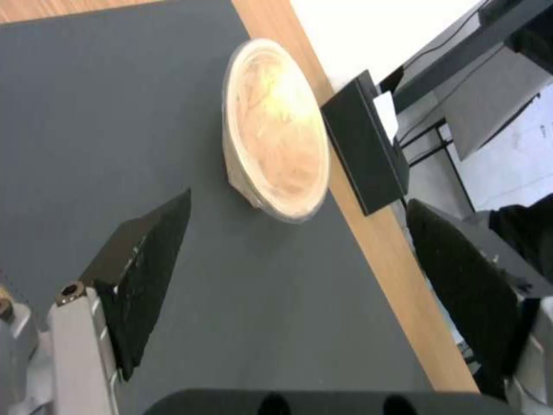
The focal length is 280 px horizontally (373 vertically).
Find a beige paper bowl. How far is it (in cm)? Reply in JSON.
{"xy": [275, 142], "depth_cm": 36.6}
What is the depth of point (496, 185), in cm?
238.8
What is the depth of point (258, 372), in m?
0.272
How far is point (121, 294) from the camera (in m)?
0.077
